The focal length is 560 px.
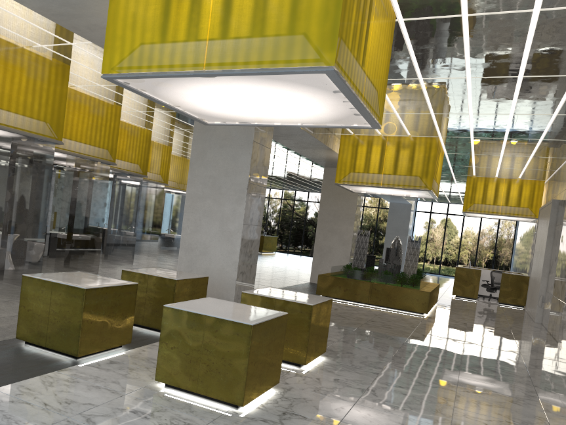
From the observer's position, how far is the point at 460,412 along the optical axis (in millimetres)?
9162

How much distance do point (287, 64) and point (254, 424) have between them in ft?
13.9

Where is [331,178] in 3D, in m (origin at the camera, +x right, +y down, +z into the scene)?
(2.09, -1.52, 27.30)

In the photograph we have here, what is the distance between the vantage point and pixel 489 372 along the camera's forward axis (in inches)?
499

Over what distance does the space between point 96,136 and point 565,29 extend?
12.6 meters

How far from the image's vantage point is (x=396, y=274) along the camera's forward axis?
2152 centimetres

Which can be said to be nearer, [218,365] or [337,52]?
[337,52]

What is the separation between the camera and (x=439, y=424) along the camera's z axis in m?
8.34

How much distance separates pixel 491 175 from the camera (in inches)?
1154

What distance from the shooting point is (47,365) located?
748 cm

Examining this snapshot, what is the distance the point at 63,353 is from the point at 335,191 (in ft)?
66.2

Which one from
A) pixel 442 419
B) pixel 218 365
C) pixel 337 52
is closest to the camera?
pixel 337 52

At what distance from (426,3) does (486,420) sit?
6.08m

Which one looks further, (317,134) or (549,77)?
(317,134)

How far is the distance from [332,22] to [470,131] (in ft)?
44.8

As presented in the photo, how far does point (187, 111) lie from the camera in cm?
948

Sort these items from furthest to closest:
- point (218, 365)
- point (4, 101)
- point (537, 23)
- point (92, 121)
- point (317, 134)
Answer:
point (317, 134)
point (92, 121)
point (4, 101)
point (537, 23)
point (218, 365)

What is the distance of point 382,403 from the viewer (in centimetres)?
883

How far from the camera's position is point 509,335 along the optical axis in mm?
18801

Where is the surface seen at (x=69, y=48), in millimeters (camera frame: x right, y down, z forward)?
(-4781, -3780, 12194)

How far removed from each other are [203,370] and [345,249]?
20.0 meters

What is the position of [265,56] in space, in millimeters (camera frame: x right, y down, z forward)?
(-211, -1773, 6635)
